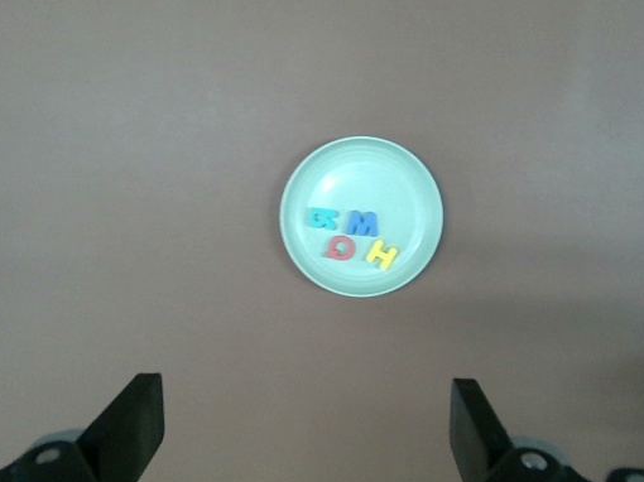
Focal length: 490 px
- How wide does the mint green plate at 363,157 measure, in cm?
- 20 cm.
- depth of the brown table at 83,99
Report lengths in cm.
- 62 cm.
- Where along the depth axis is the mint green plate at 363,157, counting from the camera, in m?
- 0.62 m.
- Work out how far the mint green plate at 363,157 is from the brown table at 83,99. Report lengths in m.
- 0.36 m.
